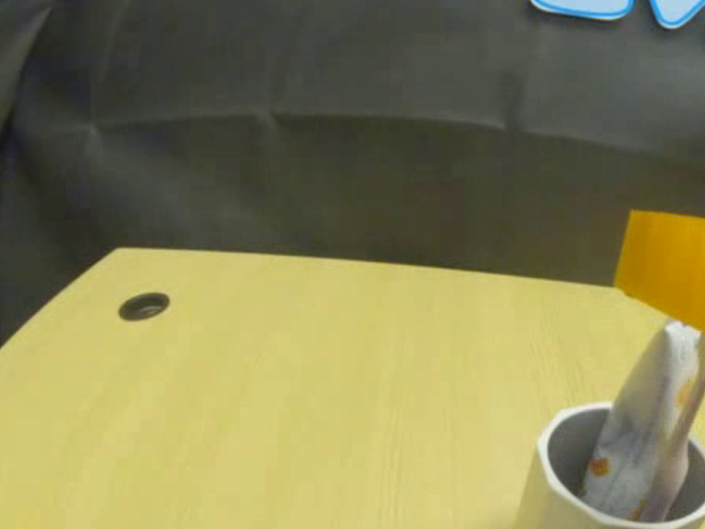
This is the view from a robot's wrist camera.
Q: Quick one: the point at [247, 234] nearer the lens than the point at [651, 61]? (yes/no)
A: No.
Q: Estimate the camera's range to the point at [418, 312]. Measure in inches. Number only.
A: 19.8
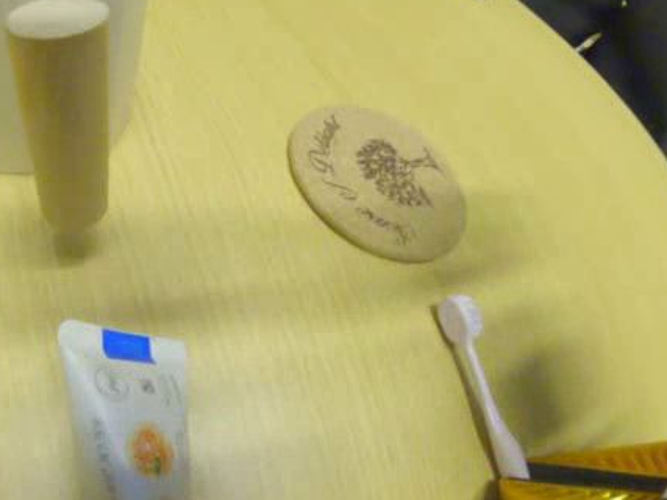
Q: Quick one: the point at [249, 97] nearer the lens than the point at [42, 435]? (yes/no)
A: No.
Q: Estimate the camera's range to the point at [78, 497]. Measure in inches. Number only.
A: 4.9
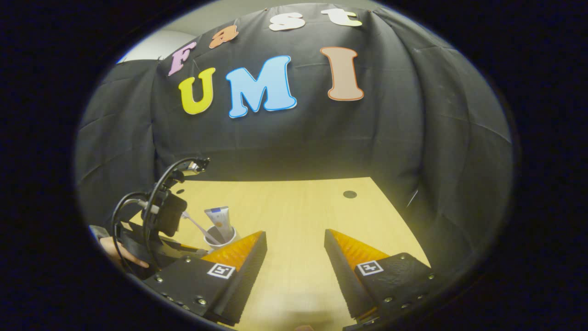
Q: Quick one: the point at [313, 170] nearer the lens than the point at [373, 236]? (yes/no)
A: No.
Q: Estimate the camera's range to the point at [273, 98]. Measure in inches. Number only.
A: 22.4
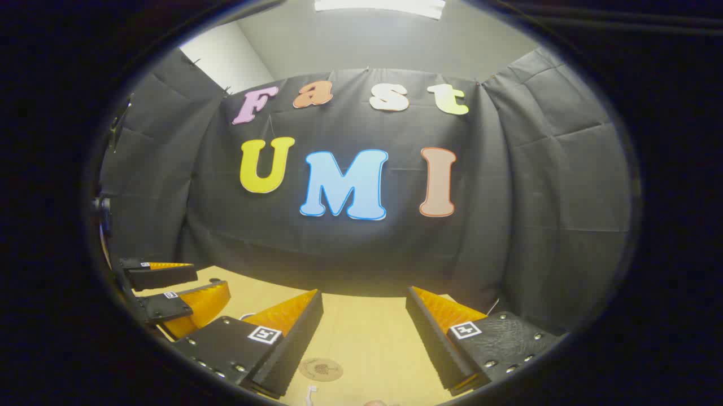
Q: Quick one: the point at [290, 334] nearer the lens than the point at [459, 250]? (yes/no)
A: Yes.
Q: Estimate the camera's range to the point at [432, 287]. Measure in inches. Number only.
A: 27.0
